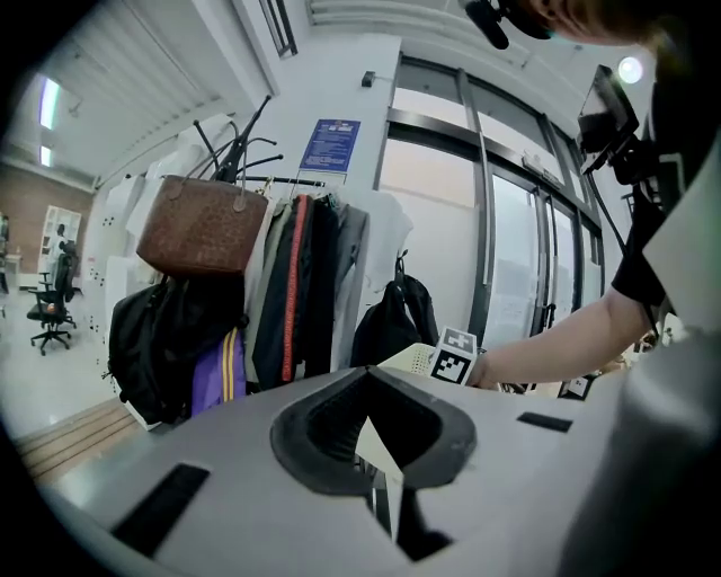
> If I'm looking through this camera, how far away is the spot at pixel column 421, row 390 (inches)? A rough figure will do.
3 inches
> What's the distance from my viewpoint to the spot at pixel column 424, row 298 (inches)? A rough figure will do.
28 inches
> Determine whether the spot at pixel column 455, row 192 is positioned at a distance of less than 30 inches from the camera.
No
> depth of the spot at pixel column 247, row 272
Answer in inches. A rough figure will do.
20 inches
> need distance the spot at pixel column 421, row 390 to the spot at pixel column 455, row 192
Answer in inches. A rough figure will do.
64 inches
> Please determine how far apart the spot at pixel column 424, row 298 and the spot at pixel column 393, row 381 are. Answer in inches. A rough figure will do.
26 inches
